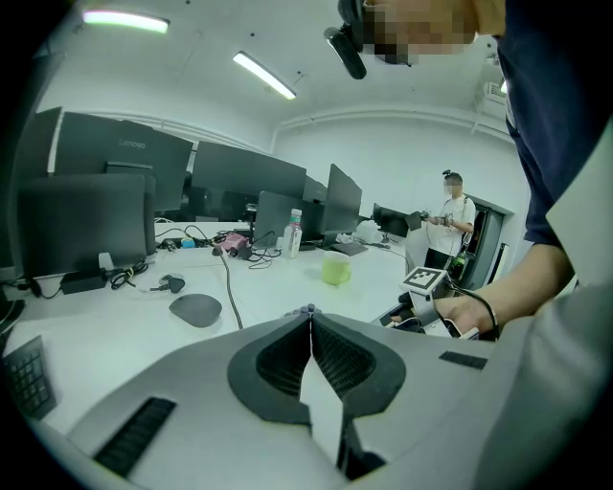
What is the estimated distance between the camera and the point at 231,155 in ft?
1.940

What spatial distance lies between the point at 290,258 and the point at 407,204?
2.223 m

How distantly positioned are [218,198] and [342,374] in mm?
767

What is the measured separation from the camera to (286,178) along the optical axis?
0.781 meters

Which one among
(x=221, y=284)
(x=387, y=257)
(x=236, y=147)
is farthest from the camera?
(x=387, y=257)

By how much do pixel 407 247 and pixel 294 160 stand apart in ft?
9.327

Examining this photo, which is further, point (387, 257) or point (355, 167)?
point (355, 167)

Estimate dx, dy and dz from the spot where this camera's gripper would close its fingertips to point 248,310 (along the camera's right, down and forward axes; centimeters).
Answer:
(-12.7, 8.2, 16.1)

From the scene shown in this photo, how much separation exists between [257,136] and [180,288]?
11.472ft

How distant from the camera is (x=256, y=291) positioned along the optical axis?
0.342 metres

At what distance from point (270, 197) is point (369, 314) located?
0.540 metres

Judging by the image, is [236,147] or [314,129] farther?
[314,129]

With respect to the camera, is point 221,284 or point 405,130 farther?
point 405,130

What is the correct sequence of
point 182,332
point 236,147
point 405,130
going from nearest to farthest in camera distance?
point 182,332
point 236,147
point 405,130

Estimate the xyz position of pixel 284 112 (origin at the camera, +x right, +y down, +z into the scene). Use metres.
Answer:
(-0.487, -2.997, 2.573)

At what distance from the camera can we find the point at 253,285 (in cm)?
36.2

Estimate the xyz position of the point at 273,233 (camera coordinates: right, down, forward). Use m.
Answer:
(-0.147, -0.049, 0.633)

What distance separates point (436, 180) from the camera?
164.5 cm

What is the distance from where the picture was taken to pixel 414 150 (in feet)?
5.726

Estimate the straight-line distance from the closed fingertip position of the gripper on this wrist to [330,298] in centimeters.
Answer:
29.1

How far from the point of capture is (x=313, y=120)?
7.764 feet

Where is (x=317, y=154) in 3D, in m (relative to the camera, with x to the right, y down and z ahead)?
(0.222, -1.839, 2.656)

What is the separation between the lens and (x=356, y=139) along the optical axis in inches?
87.04

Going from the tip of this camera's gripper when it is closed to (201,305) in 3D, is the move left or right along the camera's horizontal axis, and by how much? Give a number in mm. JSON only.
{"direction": "left", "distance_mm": 197}

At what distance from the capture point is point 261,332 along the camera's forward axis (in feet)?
0.259

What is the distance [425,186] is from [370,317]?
2433 millimetres

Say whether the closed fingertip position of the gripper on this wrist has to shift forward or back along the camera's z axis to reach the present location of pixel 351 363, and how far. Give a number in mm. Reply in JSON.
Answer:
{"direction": "back", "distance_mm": 45}
